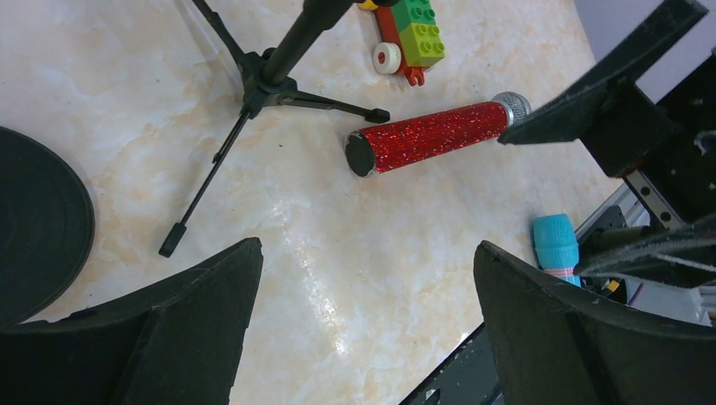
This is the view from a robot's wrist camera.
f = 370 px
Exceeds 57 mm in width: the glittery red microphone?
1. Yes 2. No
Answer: 2
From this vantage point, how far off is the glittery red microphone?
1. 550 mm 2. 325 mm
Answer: 2
